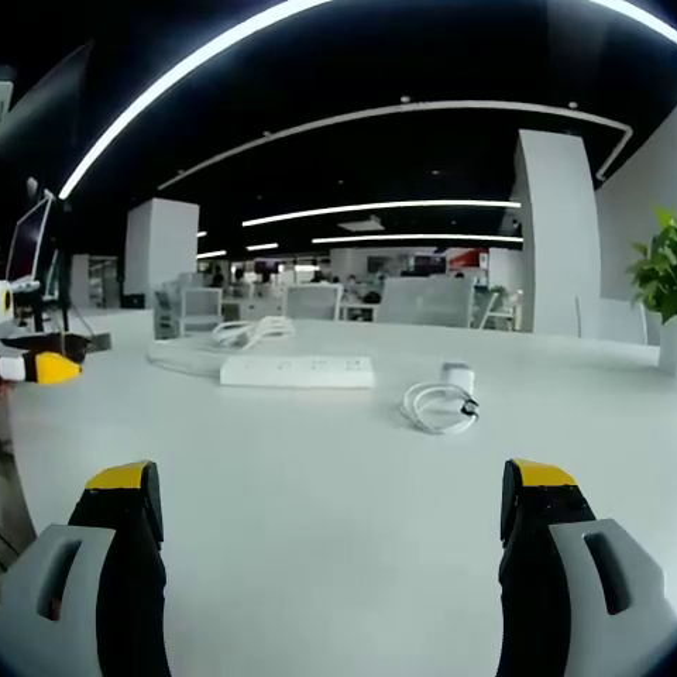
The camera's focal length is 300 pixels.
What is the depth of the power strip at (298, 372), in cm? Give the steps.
True span ~ 20.3 cm
Opposite edges: (220, 372), (373, 372)
Apparent span = 373 - 220 = 153 px
Depth = focal length * true span / apparent span = 300 * 20.3 / 153 = 39.8 cm
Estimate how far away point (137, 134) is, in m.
2.316
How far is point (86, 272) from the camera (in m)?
4.224
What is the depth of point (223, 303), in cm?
356.0
